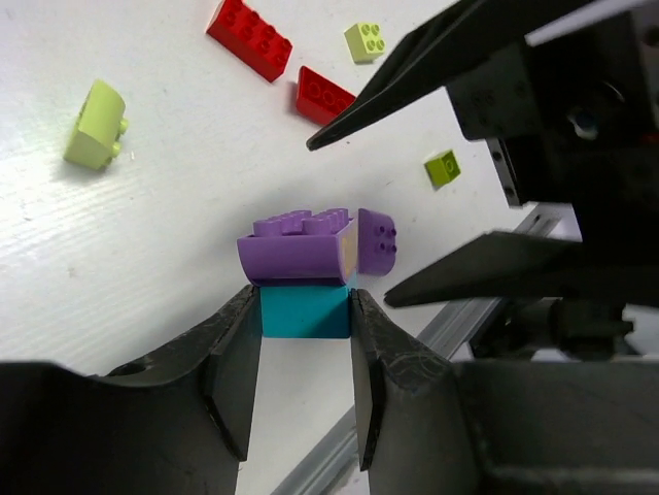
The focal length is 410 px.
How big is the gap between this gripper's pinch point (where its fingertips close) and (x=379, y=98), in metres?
0.08

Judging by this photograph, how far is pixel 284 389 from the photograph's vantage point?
314 millimetres

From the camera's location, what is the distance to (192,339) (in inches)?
3.69

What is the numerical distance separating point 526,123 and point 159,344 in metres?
0.24

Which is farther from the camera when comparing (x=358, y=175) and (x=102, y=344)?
(x=358, y=175)

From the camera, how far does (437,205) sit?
48.1cm

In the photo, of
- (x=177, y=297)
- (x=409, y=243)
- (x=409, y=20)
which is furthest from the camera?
(x=409, y=20)

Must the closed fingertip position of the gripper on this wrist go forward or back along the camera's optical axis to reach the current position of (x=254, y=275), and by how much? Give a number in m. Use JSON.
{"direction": "back", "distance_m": 0.018}

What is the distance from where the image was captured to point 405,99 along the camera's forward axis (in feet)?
0.50

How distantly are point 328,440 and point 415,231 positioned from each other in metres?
0.23

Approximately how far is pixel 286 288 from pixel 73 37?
231 mm

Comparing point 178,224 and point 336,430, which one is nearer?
point 178,224

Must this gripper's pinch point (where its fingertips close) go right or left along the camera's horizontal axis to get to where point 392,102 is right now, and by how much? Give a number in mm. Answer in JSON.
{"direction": "right", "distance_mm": 33}

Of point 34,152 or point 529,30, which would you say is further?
point 34,152

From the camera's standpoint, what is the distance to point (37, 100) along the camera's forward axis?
0.760 feet

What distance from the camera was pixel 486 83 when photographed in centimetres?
17.6

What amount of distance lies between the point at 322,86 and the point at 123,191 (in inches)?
7.67

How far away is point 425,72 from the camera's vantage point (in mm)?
147

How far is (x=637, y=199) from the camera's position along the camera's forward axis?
0.15m

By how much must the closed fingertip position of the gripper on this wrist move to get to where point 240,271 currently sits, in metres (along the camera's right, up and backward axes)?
(-0.055, 0.002, -0.153)

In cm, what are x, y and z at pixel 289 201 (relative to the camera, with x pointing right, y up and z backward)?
(-2.7, 4.2, -34.0)

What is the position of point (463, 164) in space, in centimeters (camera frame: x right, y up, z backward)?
(18.9, 11.5, -53.6)

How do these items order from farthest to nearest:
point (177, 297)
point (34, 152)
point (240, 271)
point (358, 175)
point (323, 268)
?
1. point (358, 175)
2. point (240, 271)
3. point (177, 297)
4. point (34, 152)
5. point (323, 268)

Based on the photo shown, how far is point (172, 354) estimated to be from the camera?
85mm

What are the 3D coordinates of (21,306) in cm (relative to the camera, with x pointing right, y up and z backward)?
(-16.1, -3.0, -21.4)

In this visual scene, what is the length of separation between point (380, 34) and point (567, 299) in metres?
0.36

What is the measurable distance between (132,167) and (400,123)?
0.988 feet
